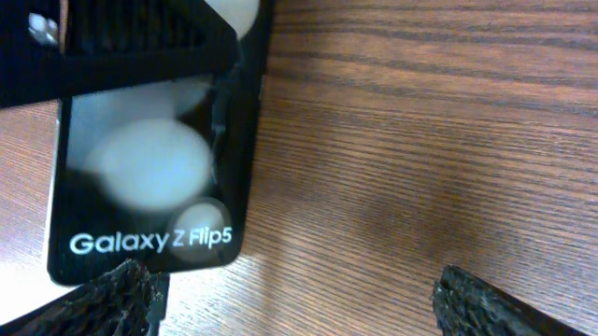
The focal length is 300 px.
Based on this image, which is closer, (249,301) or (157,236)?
(157,236)

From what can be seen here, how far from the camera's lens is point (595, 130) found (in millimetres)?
90

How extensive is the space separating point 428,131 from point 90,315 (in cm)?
11.4

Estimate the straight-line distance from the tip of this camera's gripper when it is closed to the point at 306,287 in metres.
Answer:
0.039

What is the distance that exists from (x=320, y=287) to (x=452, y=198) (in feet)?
0.206

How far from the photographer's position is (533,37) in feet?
0.320

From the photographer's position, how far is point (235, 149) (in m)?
0.135

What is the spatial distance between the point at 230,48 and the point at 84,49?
0.171ft

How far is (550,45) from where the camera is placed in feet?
0.314

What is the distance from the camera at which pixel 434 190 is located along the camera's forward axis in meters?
0.109

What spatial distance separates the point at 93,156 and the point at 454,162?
0.125 metres

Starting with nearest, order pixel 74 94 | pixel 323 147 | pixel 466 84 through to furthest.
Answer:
pixel 74 94 → pixel 466 84 → pixel 323 147

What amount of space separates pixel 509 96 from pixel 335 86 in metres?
0.061

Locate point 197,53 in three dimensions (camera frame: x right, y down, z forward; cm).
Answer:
(-3.7, -4.2, 11.2)

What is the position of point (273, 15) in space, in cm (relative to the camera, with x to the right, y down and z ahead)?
(-1.1, -7.1, 14.1)

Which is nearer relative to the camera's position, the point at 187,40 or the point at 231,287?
the point at 187,40

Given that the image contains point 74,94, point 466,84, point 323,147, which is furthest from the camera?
point 323,147

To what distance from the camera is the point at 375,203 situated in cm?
11.8

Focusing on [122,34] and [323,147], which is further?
[323,147]

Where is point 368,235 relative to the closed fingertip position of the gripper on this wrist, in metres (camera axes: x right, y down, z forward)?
(0.028, -0.008, 0.024)

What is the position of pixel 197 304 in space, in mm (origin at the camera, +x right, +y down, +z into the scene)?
(-51, 71, 155)

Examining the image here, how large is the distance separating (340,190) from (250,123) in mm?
51

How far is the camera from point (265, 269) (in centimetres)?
13.8

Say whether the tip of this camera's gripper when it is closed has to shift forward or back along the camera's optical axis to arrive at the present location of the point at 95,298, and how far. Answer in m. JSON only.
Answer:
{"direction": "back", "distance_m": 0.024}

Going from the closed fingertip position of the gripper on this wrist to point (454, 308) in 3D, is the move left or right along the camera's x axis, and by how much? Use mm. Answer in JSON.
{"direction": "right", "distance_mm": 45}

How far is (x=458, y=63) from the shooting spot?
0.107 metres

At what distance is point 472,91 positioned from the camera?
10.5cm
